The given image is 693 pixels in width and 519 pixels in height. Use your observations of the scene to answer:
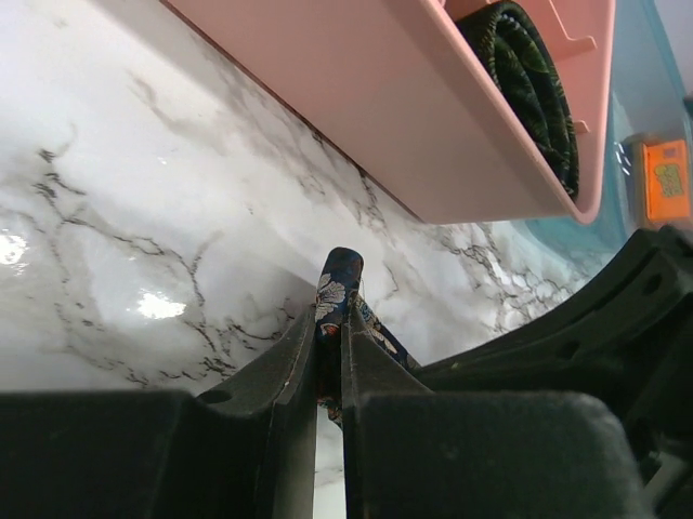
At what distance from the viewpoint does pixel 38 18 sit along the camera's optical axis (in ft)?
0.396

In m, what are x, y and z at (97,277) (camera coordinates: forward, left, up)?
(0.127, 0.076, -0.004)

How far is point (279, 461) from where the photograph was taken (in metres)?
0.069

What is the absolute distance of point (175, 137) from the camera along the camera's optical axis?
0.146 metres

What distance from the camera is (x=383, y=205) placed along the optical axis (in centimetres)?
22.0

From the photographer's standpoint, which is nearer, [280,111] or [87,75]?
[87,75]

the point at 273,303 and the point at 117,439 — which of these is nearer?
the point at 117,439

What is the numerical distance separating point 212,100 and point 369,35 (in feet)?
0.213

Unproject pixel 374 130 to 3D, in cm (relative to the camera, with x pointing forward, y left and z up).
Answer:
(17.1, -1.0, 5.4)

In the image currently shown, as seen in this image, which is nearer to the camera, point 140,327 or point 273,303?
point 140,327

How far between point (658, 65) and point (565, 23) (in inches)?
16.48

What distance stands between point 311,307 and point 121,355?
0.061 metres

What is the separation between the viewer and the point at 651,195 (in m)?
0.554

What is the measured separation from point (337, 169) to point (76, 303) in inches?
4.73

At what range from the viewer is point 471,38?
0.151 metres

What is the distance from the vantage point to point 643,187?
21.85 inches

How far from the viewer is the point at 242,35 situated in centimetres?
14.5

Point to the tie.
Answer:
[338, 276]
